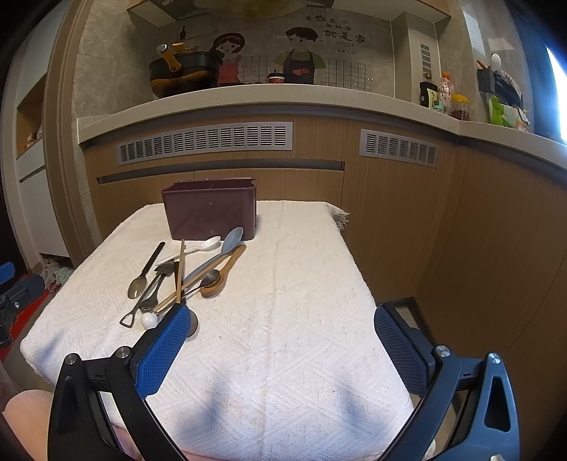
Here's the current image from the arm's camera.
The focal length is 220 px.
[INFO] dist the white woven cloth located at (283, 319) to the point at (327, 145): 48.8 cm
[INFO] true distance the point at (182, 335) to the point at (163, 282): 24.6 cm
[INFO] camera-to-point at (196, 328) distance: 23.2 cm
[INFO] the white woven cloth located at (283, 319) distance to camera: 25.3 cm
